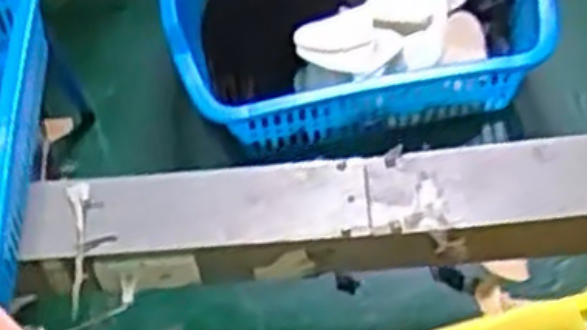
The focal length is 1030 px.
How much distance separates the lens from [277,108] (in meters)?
1.363

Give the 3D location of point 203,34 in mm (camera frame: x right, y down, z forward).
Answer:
(-129, -187, 1473)

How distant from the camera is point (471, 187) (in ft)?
3.883

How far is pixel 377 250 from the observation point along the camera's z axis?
1.189 meters

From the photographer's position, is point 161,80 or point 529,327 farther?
point 161,80

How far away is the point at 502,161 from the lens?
120.0 cm

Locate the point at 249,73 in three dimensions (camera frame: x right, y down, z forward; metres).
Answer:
(-0.063, -0.131, 1.471)

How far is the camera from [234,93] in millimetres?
1467

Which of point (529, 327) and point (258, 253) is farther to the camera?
point (258, 253)

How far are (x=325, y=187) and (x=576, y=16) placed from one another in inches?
31.16

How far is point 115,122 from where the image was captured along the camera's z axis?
5.211ft

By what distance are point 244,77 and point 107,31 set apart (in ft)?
1.006

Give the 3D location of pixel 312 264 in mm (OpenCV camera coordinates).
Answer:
(23, 117, 1217)

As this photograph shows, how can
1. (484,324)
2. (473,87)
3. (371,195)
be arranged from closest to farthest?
(484,324)
(371,195)
(473,87)

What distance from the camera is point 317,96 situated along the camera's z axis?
1.360 metres

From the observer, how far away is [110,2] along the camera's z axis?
1688 mm

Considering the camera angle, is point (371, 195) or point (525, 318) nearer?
point (525, 318)

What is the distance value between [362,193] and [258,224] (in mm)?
122

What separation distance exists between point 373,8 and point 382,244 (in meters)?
0.453

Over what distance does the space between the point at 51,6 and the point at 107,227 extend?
2.222ft

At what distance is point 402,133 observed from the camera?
1.495 m

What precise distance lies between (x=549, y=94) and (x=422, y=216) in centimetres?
60.9

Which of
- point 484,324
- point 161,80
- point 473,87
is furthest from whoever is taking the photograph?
point 161,80
